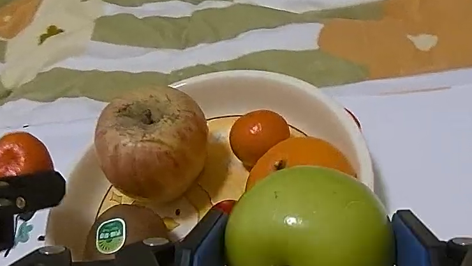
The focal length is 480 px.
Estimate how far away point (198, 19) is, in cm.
77.6
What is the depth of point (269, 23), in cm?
72.4
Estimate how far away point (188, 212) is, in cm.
28.0
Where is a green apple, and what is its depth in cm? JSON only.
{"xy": [307, 239], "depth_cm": 11.4}
